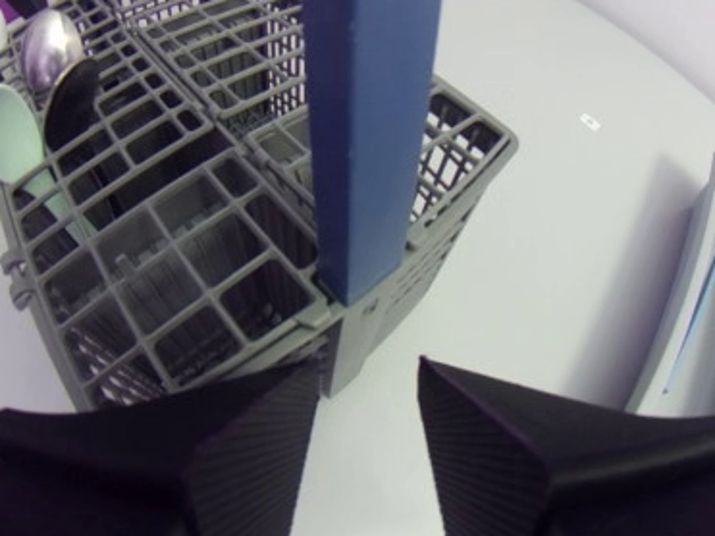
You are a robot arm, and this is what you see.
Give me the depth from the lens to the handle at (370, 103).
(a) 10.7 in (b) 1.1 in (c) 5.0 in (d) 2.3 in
(d) 2.3 in
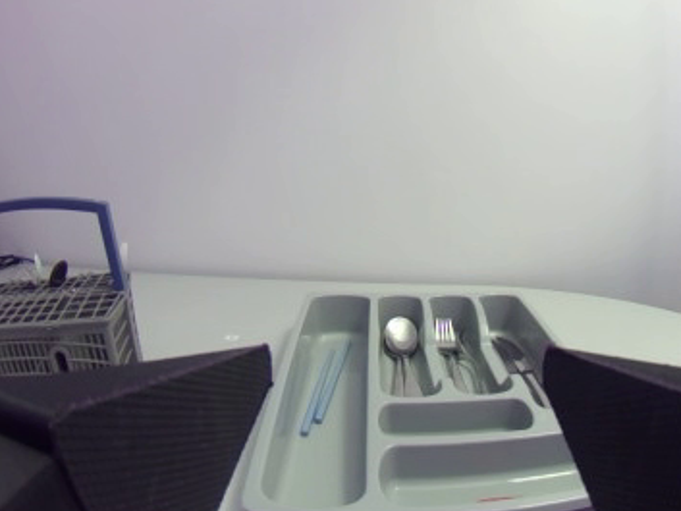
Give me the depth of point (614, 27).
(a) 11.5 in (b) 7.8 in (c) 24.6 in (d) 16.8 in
(c) 24.6 in
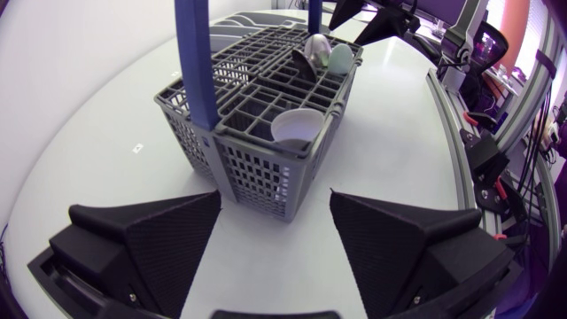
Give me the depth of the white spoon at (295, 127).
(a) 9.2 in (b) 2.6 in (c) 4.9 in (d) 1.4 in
(c) 4.9 in
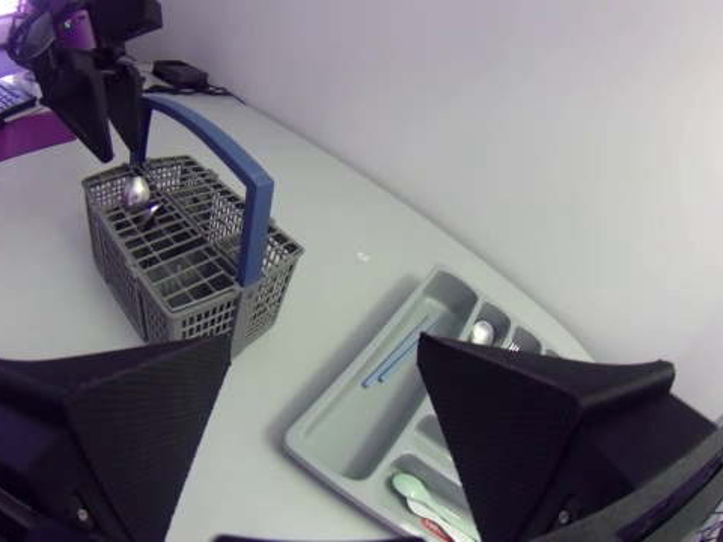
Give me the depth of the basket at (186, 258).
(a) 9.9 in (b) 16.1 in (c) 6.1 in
(a) 9.9 in
